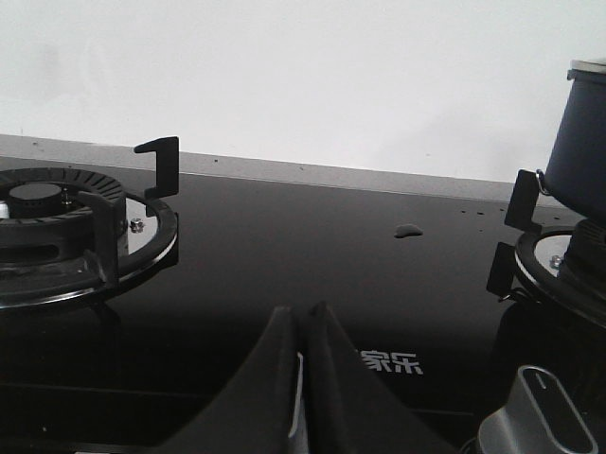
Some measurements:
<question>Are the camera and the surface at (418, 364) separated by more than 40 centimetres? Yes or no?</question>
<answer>No.</answer>
